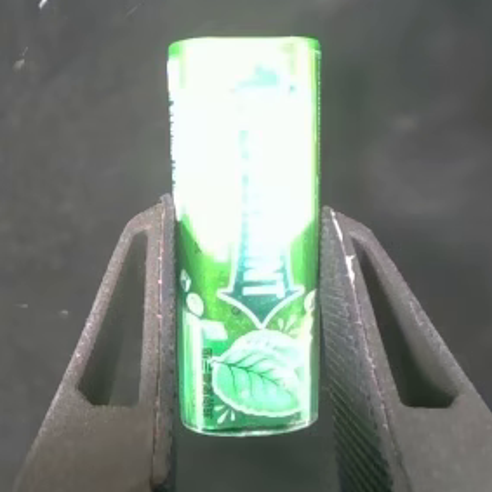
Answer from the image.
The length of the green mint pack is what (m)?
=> 0.076m.
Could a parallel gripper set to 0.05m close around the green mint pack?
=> Yes.
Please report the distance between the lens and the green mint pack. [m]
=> 0.104m.
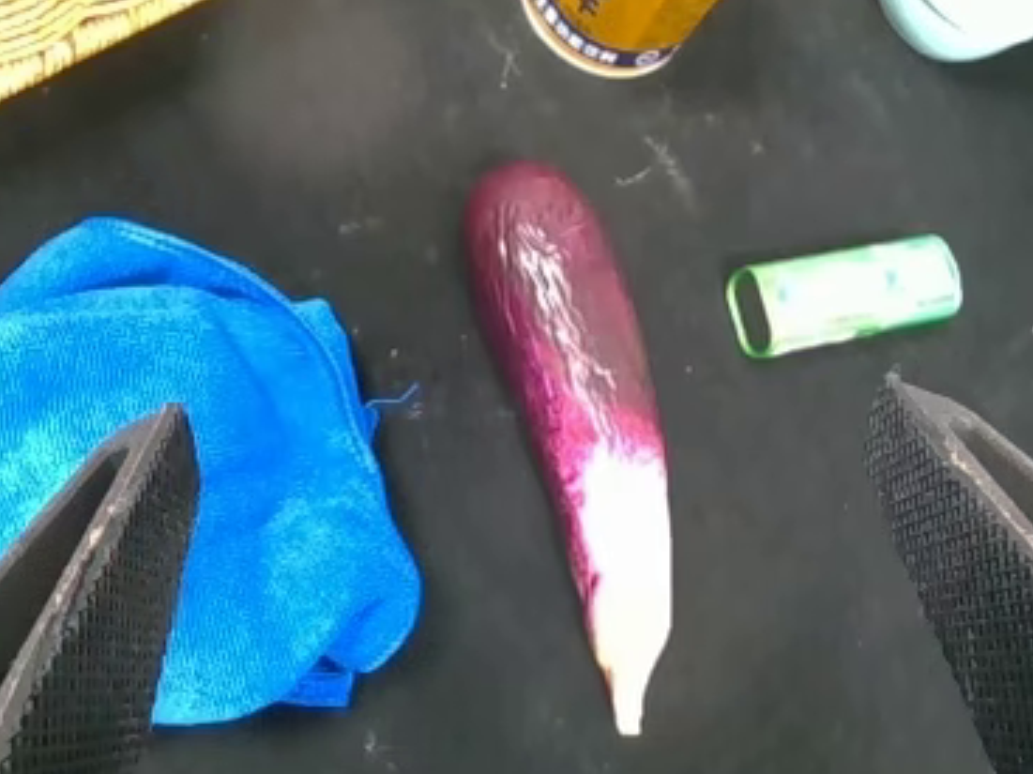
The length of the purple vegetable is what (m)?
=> 0.149m.
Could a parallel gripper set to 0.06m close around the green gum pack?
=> Yes.
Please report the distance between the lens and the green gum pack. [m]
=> 0.313m.
